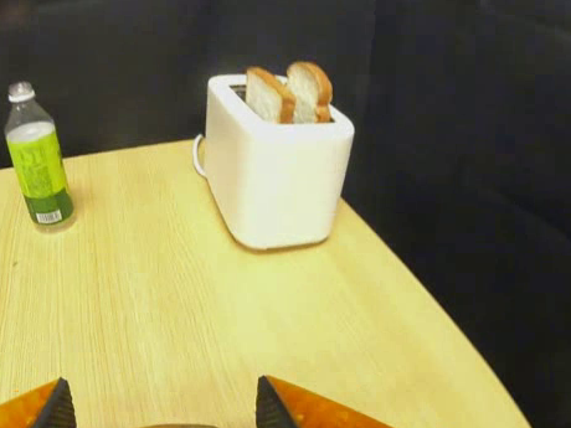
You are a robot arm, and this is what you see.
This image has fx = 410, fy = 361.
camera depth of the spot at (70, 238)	434 mm.
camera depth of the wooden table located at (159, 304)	371 mm.
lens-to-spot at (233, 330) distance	358 mm.
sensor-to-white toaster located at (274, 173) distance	393 mm.
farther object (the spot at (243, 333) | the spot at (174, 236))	The spot at (174, 236).
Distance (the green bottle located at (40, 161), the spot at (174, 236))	191 mm.
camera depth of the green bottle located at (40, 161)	387 mm.
